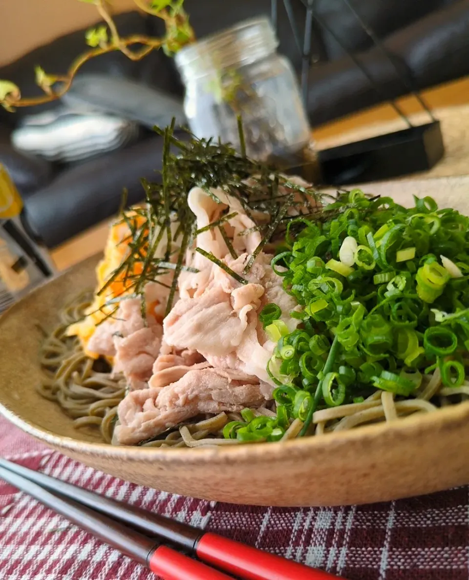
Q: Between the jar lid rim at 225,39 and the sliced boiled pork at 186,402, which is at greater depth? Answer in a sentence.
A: Of the jar lid rim at 225,39 and the sliced boiled pork at 186,402, the camera is farther from the jar lid rim.
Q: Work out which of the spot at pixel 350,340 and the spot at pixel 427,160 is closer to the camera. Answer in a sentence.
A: Looking at the spot at pixel 350,340 and the spot at pixel 427,160, what sits nearer the lens is the spot at pixel 350,340.
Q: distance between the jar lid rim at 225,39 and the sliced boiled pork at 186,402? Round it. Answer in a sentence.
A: The sliced boiled pork at 186,402 lies at a distance from the jar lid rim at 225,39 of about 11 inches.
